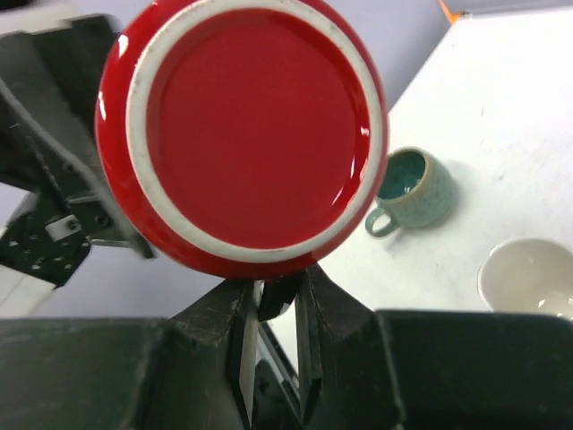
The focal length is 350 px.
what's the real distance pixel [413, 119] to pixel [469, 188] 8.0 inches
what's the real distance pixel [154, 232] to pixel [395, 262] 19.1 inches
what's the real distance pixel [548, 241] to pixel [277, 53] 12.1 inches
Okay, pixel [548, 241] versus pixel [469, 188]: which one's closer to the camera? pixel [548, 241]
How far does pixel [413, 119] lie from the point of view of this shot? 25.5 inches
Which is nearer in depth, pixel [277, 53] or pixel [395, 262]? pixel [277, 53]
